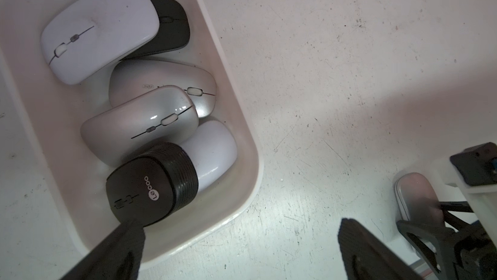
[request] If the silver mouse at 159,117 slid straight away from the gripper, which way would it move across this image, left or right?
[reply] left
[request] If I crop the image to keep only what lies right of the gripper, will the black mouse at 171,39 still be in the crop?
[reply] no
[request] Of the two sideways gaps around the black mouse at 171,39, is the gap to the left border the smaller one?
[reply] yes
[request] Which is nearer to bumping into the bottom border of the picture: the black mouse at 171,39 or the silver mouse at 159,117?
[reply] the silver mouse
